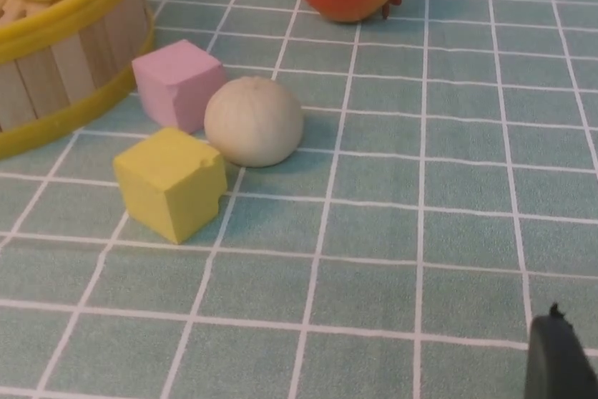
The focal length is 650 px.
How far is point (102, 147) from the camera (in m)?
0.36
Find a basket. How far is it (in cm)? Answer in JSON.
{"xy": [16, 65], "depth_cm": 33.0}
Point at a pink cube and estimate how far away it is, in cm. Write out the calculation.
Pixel: (181, 76)
Edge pixels: (166, 45), (199, 129)
Size in the image = √((199 - 166)² + (129 - 45)²) = 90 px
True size ≈ 5.0 cm
Depth = focal length · true size / size in the image = 650 · 5.0 / 90 = 36.1 cm
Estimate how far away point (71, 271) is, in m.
0.30
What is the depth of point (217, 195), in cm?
31.7
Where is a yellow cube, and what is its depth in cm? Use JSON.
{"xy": [169, 169], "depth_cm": 29.6}
